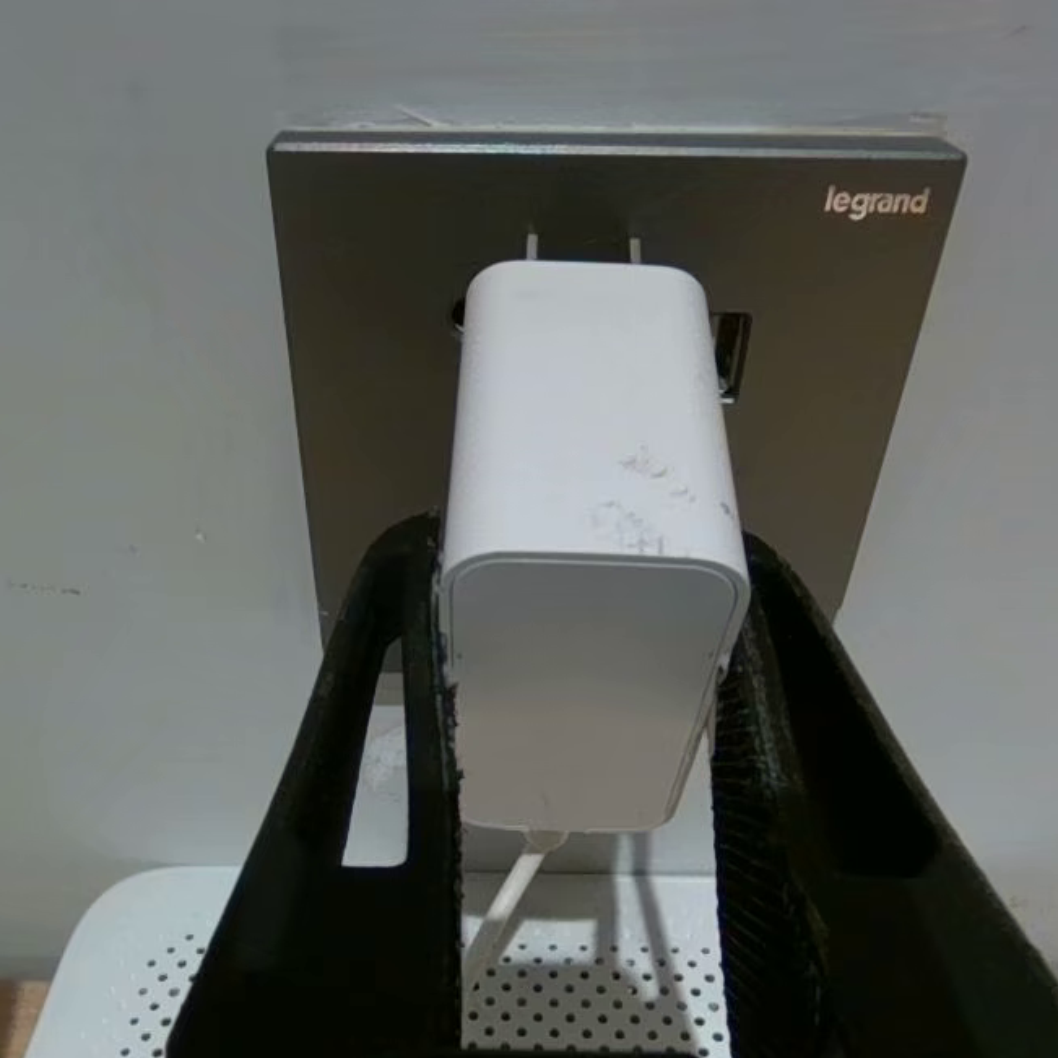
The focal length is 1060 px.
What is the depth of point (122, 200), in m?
0.140
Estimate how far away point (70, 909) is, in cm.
24.0
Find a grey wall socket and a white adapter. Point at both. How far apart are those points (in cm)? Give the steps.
Grey wall socket: pixel (800, 220), depth ≈ 13.1 cm
White adapter: pixel (590, 602), depth ≈ 10.4 cm
Gap across the image ≈ 5.5 cm
Depth gap = 13.1 - 10.4 = 2.7 cm
Distance = sqrt(gap across the image^2 + depth gap^2) = sqrt(5.5^2 + 2.7^2) = 6.1 cm
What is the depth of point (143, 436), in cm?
16.2
